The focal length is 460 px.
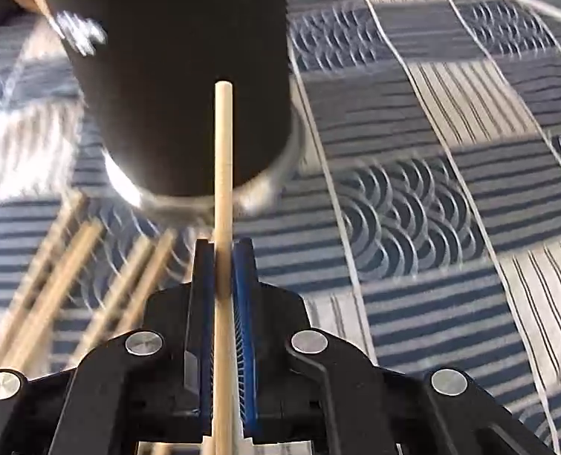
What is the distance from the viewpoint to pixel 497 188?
23.6 centimetres

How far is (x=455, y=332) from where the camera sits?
0.196m

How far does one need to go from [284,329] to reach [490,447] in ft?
0.150

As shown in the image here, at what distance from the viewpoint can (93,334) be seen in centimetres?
19.7

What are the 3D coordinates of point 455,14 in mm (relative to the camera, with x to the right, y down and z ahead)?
(147, -162, 321)

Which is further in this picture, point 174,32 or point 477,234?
point 477,234

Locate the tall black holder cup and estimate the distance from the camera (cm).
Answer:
(163, 33), 14.3 cm

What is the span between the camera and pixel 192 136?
189 mm

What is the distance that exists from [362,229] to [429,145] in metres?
0.071

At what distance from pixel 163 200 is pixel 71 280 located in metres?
0.063

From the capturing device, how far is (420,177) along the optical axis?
0.242 meters

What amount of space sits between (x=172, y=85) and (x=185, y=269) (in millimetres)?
92

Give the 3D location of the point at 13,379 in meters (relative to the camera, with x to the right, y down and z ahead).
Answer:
(-0.042, 0.027, 0.063)

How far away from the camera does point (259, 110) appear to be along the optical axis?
0.198 meters

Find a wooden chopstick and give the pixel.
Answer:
[224, 152]

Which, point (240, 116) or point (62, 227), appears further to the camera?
point (62, 227)

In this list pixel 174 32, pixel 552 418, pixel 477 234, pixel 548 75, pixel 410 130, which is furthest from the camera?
pixel 548 75

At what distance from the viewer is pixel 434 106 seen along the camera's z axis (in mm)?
271

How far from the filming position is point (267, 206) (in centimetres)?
23.7
